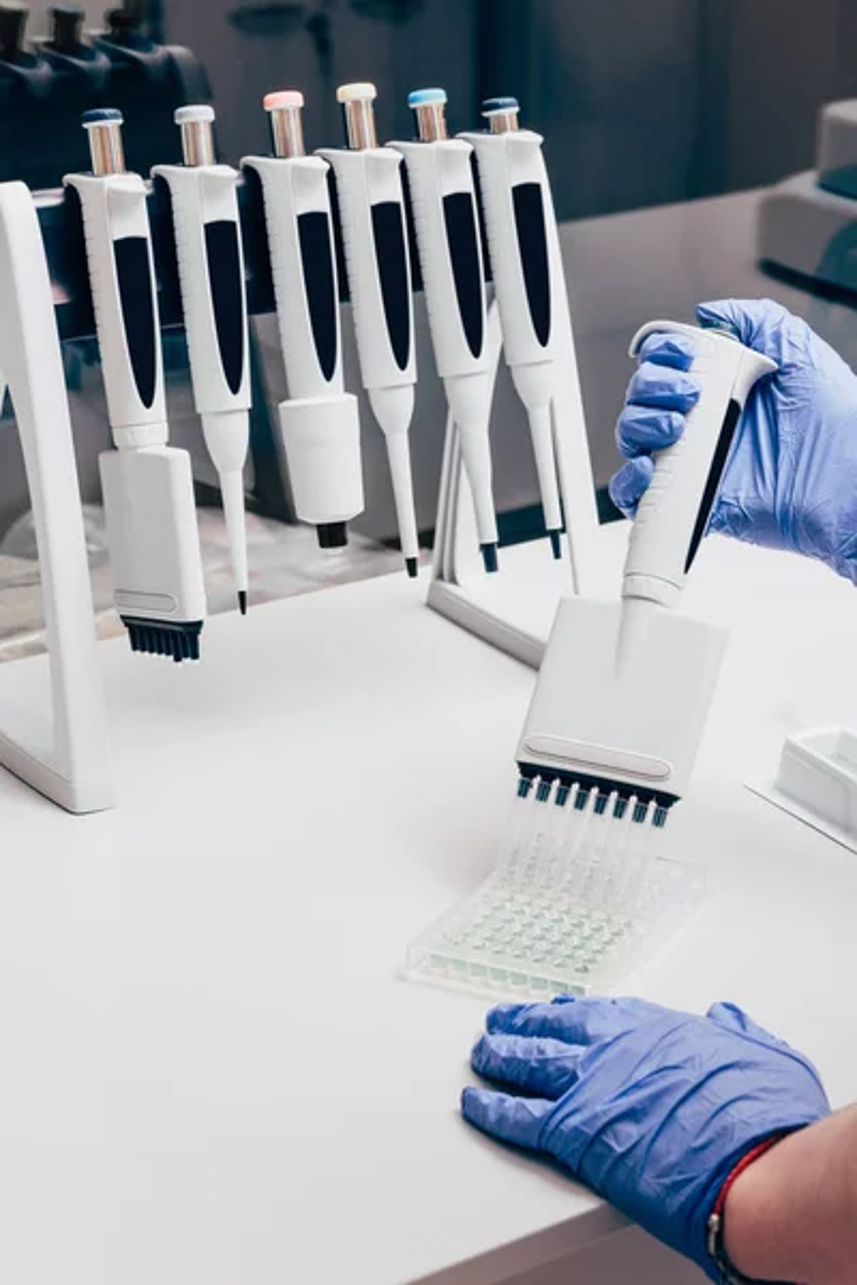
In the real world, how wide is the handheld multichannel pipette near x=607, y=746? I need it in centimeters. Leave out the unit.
7.5
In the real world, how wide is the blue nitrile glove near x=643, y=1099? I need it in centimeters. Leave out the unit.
8.3
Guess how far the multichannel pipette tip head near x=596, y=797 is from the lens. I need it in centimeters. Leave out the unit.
115.3
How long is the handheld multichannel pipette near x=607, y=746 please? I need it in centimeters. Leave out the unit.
30.7
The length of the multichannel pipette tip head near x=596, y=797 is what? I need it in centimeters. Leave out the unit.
6.9
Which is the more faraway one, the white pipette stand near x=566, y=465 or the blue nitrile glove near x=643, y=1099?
white pipette stand
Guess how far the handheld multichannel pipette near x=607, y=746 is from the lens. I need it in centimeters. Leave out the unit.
114.2
